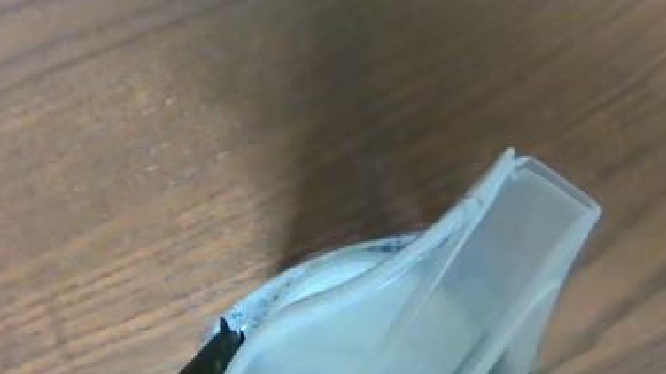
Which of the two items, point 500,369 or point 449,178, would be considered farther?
point 449,178

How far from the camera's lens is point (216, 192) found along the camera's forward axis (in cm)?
23.6

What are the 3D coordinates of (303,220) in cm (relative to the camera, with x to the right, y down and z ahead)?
(-1.1, 1.3, 23.3)

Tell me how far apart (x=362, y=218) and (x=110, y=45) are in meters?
0.130

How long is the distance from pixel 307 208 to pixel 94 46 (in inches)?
4.51

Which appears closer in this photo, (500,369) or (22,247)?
(500,369)

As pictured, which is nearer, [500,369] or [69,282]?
[500,369]

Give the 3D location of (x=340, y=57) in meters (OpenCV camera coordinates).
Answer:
(0.004, -0.054, 0.238)

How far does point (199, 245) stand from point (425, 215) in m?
0.092

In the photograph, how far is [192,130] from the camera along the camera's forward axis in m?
0.240

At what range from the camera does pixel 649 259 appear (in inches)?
8.66

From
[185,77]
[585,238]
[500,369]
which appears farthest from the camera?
[185,77]

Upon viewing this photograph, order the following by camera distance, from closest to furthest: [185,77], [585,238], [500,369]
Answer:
[500,369], [585,238], [185,77]

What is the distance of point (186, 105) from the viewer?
24.1 cm

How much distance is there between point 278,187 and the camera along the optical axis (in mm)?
235

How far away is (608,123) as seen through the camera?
0.742 feet

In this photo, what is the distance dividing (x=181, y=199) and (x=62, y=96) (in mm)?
68

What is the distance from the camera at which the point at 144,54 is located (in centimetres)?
24.4

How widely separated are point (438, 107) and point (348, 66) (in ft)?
0.134

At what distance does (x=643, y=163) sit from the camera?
224 mm

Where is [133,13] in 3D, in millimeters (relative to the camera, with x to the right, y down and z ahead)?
(-85, -74, 246)

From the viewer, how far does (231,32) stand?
0.242m

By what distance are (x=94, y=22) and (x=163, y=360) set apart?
14.4cm
